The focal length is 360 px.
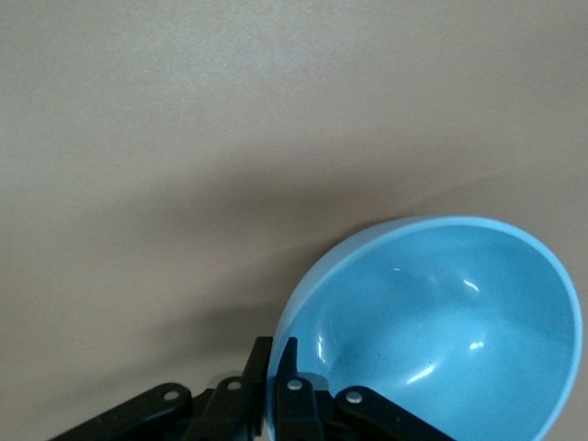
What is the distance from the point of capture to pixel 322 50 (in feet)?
0.478

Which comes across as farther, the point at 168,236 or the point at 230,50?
the point at 168,236

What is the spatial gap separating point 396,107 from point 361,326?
0.104 metres

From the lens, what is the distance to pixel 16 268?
0.165 metres

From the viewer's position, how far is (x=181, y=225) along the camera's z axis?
0.539ft

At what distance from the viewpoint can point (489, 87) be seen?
0.507ft

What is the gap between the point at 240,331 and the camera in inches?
7.21

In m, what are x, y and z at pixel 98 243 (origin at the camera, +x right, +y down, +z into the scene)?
(-0.092, 0.009, 0.164)

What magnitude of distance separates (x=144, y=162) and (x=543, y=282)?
0.596ft

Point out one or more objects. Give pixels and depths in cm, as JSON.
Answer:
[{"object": "blue bowl", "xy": [441, 322], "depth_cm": 17.6}]

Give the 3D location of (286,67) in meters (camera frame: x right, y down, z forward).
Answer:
(-0.004, -0.065, 0.147)

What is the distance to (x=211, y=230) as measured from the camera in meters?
0.166

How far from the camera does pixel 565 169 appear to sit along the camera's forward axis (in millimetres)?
168

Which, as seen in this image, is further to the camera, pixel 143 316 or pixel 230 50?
pixel 143 316

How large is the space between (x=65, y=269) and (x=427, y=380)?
0.614 feet

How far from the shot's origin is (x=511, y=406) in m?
0.167

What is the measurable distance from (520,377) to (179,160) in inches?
7.30

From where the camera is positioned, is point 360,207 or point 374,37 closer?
point 374,37
